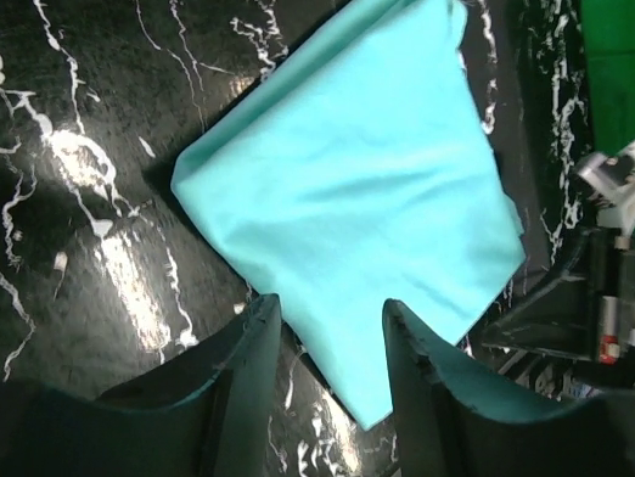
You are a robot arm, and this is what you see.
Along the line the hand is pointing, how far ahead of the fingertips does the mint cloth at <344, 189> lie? about 11.0 centimetres
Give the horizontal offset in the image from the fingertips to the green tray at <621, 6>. 23.6 centimetres right
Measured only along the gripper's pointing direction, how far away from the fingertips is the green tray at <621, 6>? about 32.6 centimetres
